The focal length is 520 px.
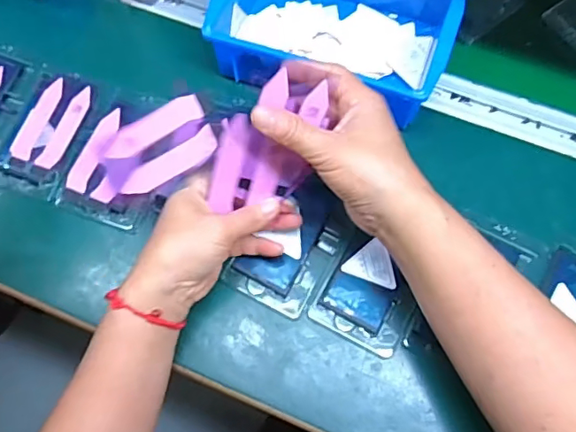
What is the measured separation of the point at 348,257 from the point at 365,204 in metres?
0.105

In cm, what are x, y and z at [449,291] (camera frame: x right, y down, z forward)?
(9.9, 4.7, 32.6)

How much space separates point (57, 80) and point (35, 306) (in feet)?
0.693

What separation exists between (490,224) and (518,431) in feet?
0.587

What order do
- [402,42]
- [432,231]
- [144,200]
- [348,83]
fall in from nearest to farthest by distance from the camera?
[432,231]
[348,83]
[144,200]
[402,42]

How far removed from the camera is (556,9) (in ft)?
1.697

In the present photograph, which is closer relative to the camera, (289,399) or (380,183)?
(380,183)

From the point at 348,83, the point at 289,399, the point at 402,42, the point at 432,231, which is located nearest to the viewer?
the point at 432,231

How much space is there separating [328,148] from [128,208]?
20.8 centimetres

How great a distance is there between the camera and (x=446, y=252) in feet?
1.059

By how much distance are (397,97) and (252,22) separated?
169 mm

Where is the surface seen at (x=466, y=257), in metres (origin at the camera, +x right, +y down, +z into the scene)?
(0.108, 0.025, 0.321)

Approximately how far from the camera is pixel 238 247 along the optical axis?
42.1 centimetres

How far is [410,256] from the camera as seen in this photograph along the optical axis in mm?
338

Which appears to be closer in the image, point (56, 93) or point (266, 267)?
point (266, 267)

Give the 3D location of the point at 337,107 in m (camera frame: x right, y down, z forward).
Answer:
(0.034, -0.076, 0.370)

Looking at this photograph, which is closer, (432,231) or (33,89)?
(432,231)

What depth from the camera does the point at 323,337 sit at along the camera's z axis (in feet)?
1.359

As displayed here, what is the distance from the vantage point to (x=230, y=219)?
376 millimetres

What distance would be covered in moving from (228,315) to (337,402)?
0.109 m

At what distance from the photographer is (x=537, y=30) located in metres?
0.515

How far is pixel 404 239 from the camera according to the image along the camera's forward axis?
0.335 metres

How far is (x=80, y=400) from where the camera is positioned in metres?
0.350
